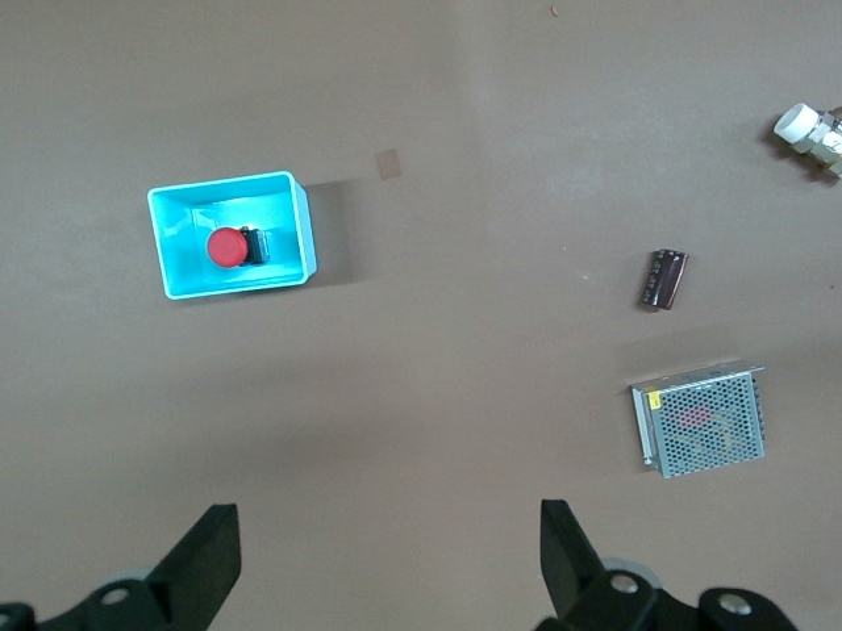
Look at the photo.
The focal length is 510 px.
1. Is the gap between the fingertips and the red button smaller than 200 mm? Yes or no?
No
